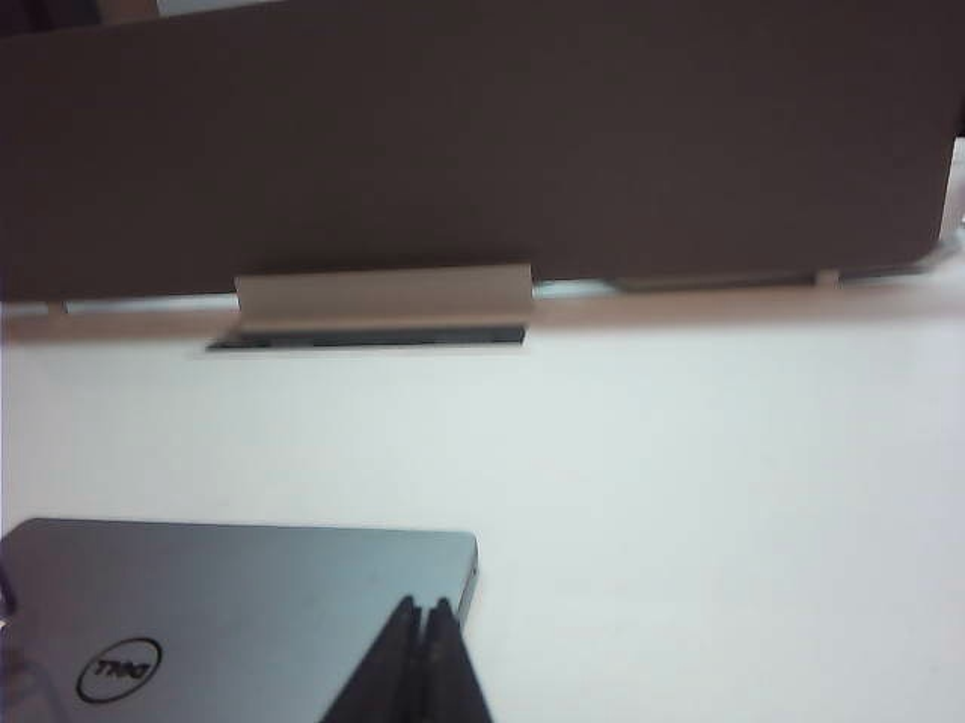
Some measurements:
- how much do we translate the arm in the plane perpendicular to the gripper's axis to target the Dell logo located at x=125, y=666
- left: 178 millimeters; down: 231 millimeters
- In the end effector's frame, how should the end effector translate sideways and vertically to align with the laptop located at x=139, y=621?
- left: 185 millimeters; down: 235 millimeters
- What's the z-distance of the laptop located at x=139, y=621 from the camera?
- about 373 millimeters
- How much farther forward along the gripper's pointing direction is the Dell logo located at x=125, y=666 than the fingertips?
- about 148 millimeters
